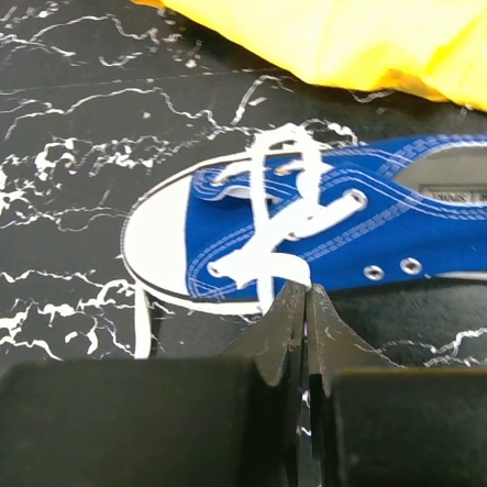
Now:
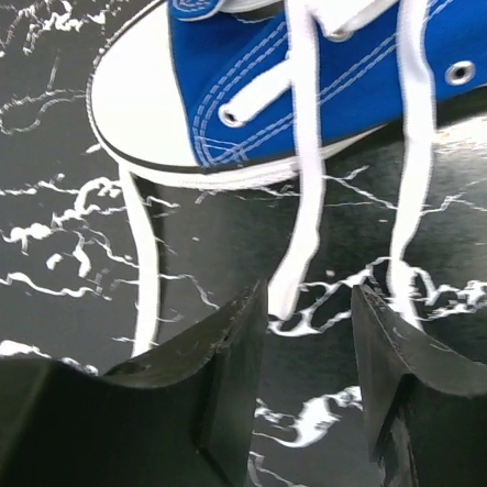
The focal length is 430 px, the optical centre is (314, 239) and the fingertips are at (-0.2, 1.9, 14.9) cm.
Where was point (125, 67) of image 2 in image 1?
[153, 217]
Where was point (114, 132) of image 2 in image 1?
[135, 260]
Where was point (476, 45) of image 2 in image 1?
[383, 260]
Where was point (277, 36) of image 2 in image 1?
[251, 229]
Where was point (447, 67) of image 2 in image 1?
[364, 268]
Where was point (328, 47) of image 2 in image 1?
[284, 243]
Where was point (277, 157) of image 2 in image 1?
[246, 300]
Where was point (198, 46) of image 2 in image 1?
[203, 217]
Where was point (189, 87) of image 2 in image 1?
[192, 244]
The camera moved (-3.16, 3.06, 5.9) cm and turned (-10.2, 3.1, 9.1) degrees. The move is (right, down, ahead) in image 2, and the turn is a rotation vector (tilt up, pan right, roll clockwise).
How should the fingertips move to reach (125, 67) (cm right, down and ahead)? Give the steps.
Same point in image 1: (153, 217)
Lens distortion: small
Without the rotation = (153, 217) rotated by (10.2, -3.1, -9.1) degrees = (115, 167)
Parallax in y = 167 − 67 = 100 px
Pixels from centre = 167 − 239 = -72 px
Depth = (focal length × move down − pixels from centre × move ahead) / parallax = (430 × 3.06 − (-72) × 5.9) / 100 = (1315.8 − (-424.8)) / 100 = 1740.6 / 100 = 17.4 cm
Right of the camera = (x − centre x) × depth / focal length = (125 − 314) × 17.4 / 430 = -7.6 cm
Down from the camera = (y − centre y) × depth / focal length = (67 − 239) × 17.4 / 430 = -7.0 cm
From the fingertips = (right, down, depth) − fingertips = (-7.6, -7.0, 17.4) − (-0.2, 1.9, 14.9) = (-7.4, -8.9, 2.5) cm
Is that point where the fingertips would close? no
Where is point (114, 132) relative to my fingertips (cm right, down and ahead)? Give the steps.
Same point in image 1: (135, 260)
Lens distortion: small
Without the rotation = (135, 260) rotated by (10.2, -3.1, -9.1) degrees = (106, 214)
Parallax in y = 214 − 132 = 82 px
Pixels from centre = 214 − 239 = -25 px
Depth = (focal length × move down − pixels from centre × move ahead) / parallax = (430 × 3.06 − (-25) × 5.9) / 82 = (1315.8 − (-147.5)) / 82 = 1463.3 / 82 = 17.8 cm
Right of the camera = (x − centre x) × depth / focal length = (114 − 314) × 17.8 / 430 = -8.3 cm
Down from the camera = (y − centre y) × depth / focal length = (132 − 239) × 17.8 / 430 = -4.4 cm
From the fingertips = (right, down, depth) − fingertips = (-8.3, -4.4, 17.8) − (-0.2, 1.9, 14.9) = (-8.1, -6.3, 2.9) cm
Is that point where the fingertips would close? no
